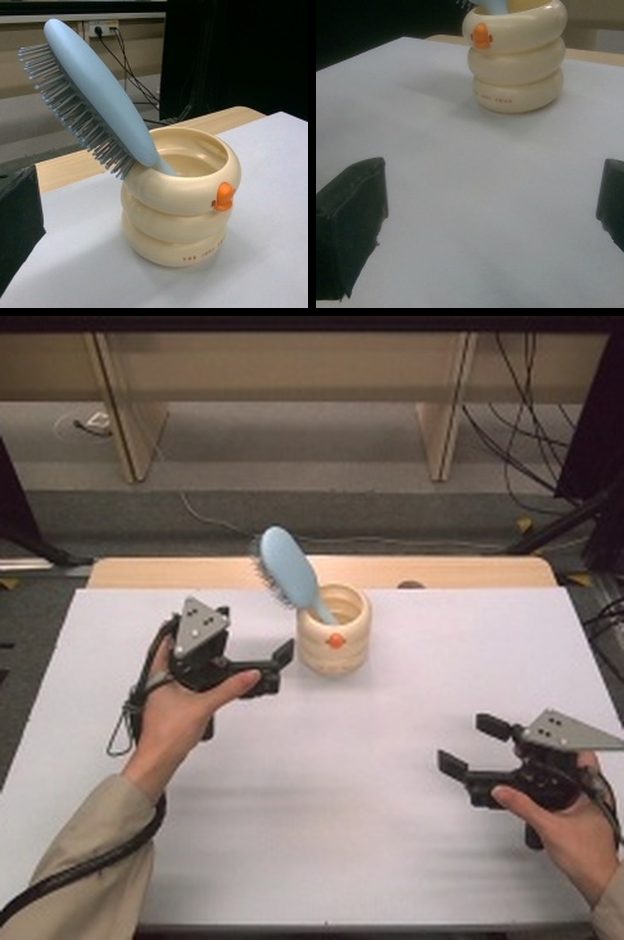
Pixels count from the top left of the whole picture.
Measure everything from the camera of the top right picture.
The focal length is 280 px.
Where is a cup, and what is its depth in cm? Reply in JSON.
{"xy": [516, 54], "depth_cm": 26.4}
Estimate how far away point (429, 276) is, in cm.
17.1
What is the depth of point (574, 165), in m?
0.229
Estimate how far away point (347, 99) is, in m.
0.401
